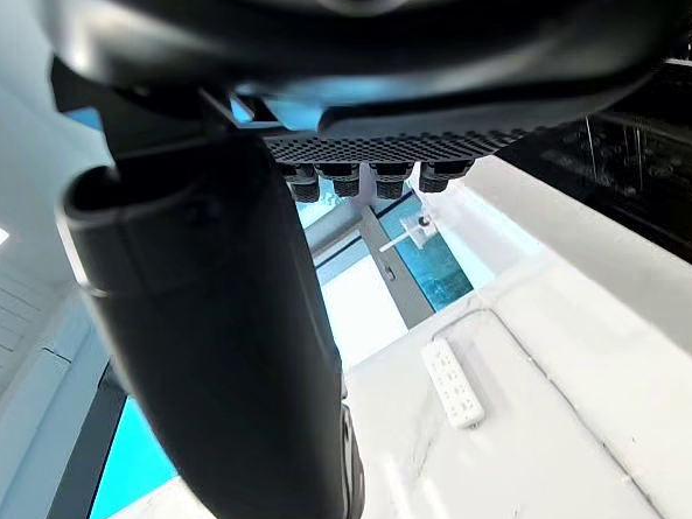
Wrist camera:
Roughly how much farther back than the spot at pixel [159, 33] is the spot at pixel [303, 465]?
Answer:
23 mm
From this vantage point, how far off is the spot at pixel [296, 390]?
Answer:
61 mm
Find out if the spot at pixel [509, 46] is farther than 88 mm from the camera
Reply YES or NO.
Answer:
NO
